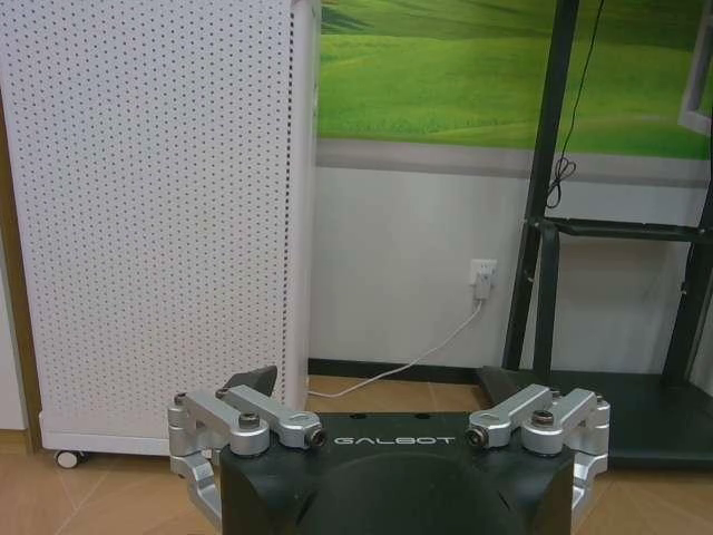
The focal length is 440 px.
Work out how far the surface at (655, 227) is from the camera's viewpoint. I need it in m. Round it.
Looks like 1.2 m.
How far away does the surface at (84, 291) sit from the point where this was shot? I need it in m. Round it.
Estimated at 0.9 m.
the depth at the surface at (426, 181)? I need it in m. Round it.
It's 1.3 m away.
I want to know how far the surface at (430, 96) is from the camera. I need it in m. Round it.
The depth is 1.3 m.
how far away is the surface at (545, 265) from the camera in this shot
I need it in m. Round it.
It's roughly 1.1 m from the lens.
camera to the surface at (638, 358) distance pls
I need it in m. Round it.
1.5 m.
